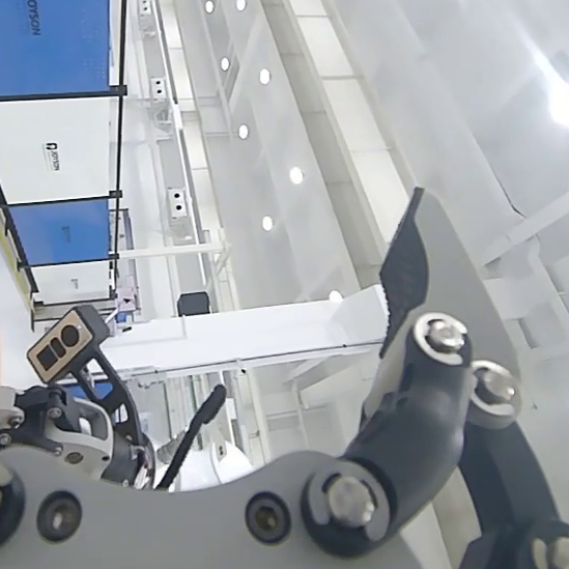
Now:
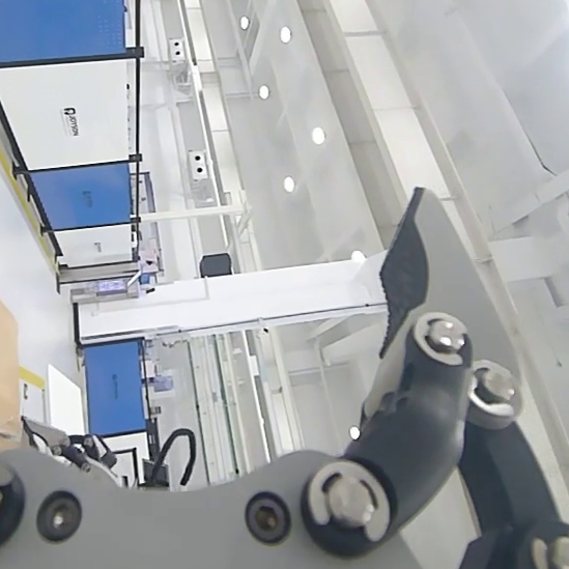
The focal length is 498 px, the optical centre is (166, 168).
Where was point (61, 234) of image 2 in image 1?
[38, 270]
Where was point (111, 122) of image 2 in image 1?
[92, 158]
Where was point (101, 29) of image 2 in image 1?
[85, 67]
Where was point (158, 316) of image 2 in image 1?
[134, 356]
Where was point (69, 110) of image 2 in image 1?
[51, 145]
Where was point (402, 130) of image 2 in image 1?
[377, 171]
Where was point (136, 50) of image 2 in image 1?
[119, 88]
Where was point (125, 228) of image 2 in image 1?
[103, 265]
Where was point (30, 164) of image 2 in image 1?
[9, 198]
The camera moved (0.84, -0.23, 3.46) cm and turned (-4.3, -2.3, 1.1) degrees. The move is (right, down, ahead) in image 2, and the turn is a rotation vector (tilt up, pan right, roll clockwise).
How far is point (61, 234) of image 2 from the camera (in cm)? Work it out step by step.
In image 1: (38, 270)
Lens distortion: small
With the camera's turn undone = (38, 270) rotated by (4.3, 2.3, -1.1) degrees = (62, 233)
Disparity in x = 62 - 61 = 1 px, too small to triangulate
Estimated depth ~ 538.1 cm
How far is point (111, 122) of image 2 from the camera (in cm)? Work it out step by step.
In image 1: (92, 158)
Lens distortion: small
With the camera's turn undone = (92, 158) rotated by (4.3, 2.3, -1.1) degrees = (112, 122)
Disparity in x = 112 - 111 = 1 px, too small to triangulate
Estimated depth ~ 388.5 cm
